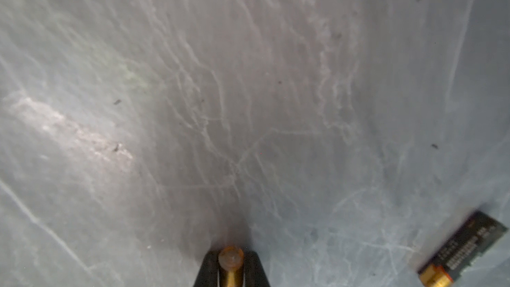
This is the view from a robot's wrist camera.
What size is the battery at (481, 230) along its longest edge? [inches] Format: JSON

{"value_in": 1.7}

Depth of the battery at (481, 230) from the viewer? [inches] Format: JSON

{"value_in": 4.1}

